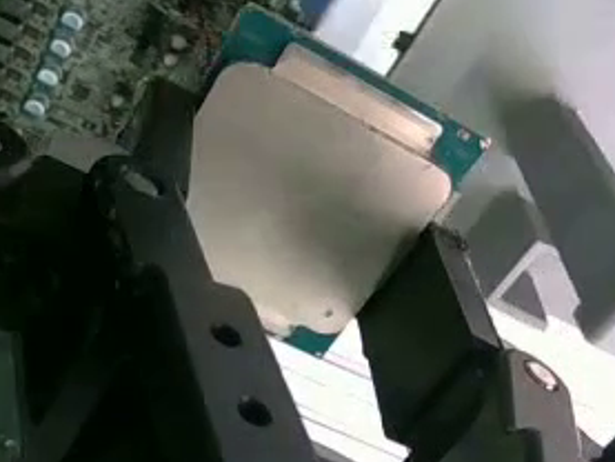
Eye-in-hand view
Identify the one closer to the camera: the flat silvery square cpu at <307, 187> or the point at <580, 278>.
The flat silvery square cpu at <307, 187>.

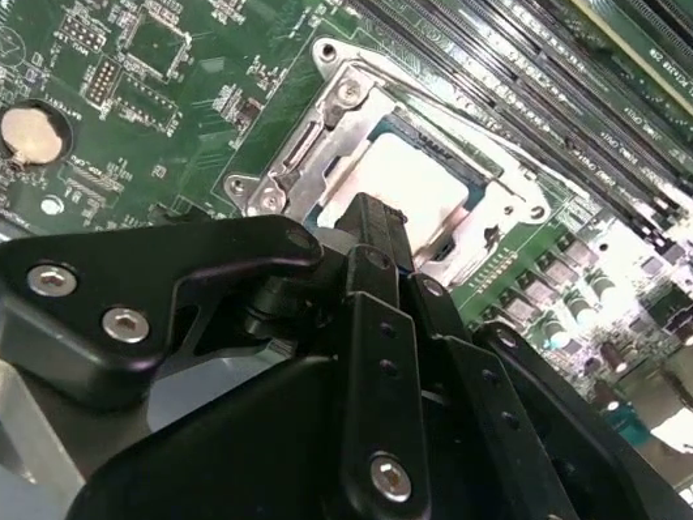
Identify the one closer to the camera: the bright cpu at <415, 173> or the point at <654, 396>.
The bright cpu at <415, 173>.

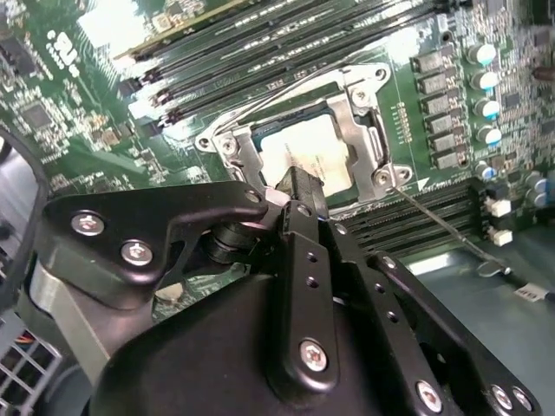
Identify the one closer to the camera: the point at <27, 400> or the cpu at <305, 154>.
The cpu at <305, 154>.

